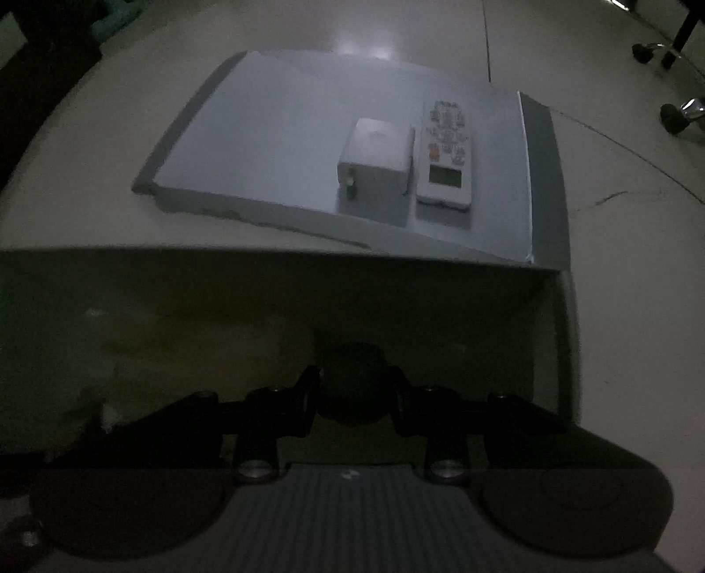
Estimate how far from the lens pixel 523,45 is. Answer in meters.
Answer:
0.380 m.
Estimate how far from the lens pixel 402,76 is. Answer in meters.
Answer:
0.327 m.
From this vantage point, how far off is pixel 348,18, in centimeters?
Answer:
40.1 cm.
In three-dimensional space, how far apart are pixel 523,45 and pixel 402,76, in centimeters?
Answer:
29.5 cm.
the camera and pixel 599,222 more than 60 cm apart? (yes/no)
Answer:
No.
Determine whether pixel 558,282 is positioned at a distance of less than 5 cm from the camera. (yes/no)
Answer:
No.
